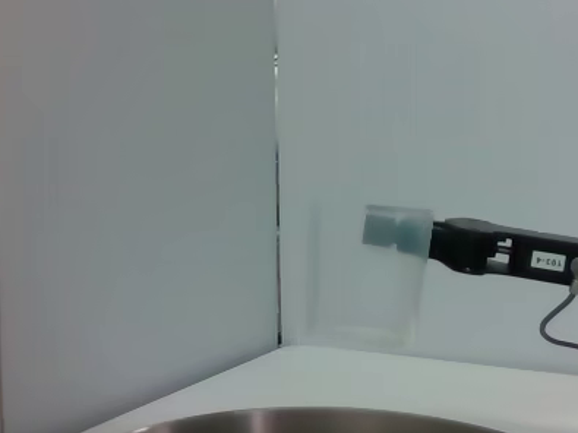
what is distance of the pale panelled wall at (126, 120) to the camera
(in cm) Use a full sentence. The distance between the lens and the pale panelled wall at (126, 120) is 73.8 centimeters.
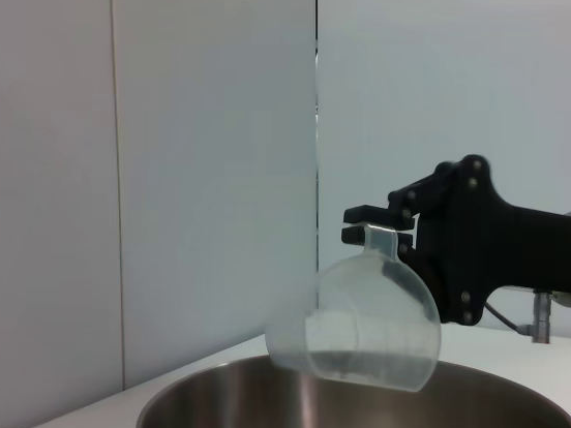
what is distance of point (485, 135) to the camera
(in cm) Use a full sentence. The distance between the lens and point (485, 135) is 83.5 centimeters.
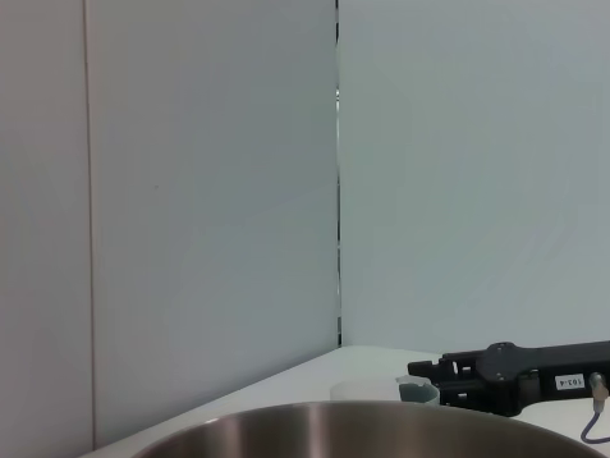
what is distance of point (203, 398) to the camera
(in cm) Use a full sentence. The distance between the lens and point (203, 398) is 75.8 centimeters.
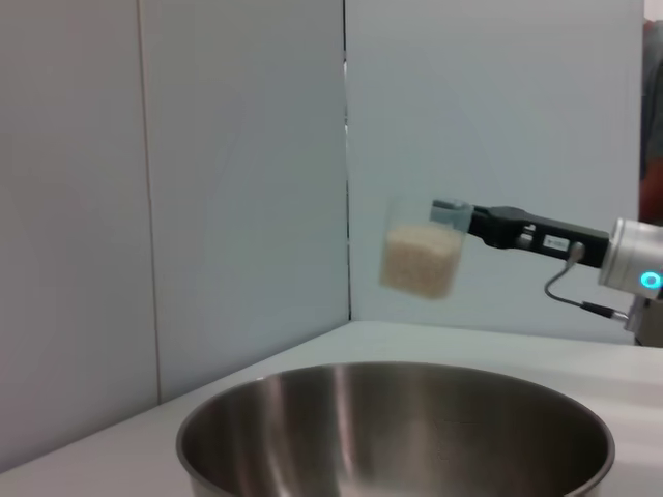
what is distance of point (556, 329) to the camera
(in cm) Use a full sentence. The distance between the lens and point (556, 329) is 84.0 centimeters.
